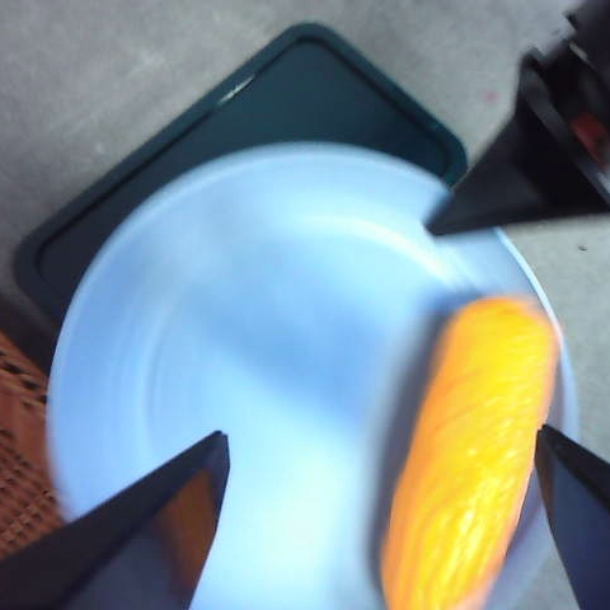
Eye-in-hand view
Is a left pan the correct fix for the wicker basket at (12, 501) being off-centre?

yes

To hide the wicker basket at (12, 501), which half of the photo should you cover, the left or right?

left

